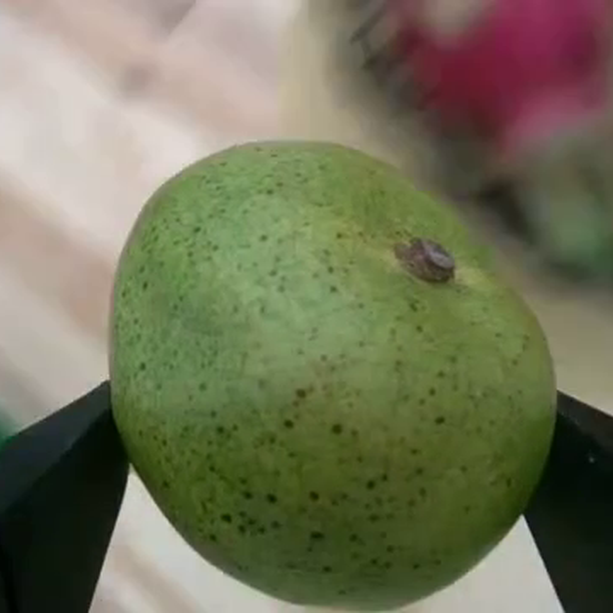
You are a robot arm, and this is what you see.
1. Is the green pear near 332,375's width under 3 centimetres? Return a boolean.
false
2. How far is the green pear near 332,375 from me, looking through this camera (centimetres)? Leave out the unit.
6.5
